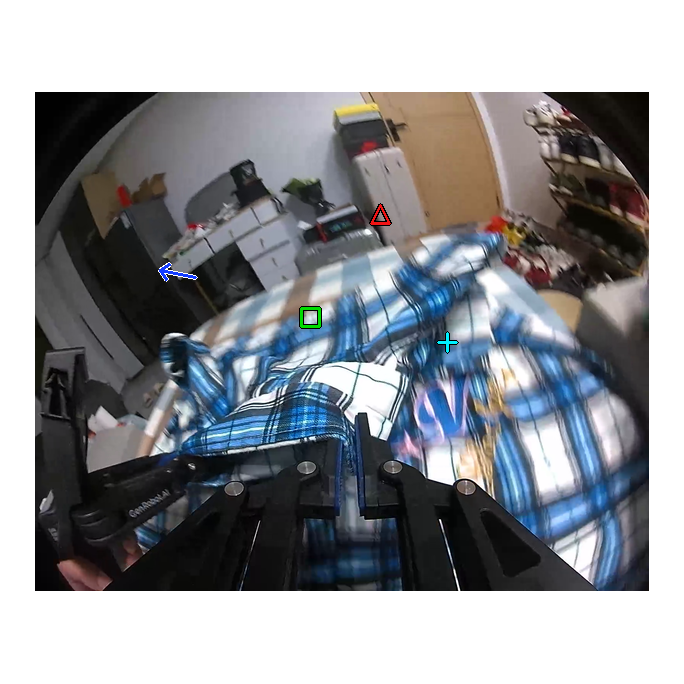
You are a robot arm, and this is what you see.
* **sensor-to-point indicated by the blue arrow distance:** 123.9 centimetres
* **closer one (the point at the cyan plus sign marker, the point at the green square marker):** the point at the cyan plus sign marker
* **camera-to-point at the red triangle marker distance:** 115.4 centimetres
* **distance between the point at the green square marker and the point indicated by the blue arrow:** 169.1 centimetres
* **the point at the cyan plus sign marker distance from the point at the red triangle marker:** 122.5 centimetres
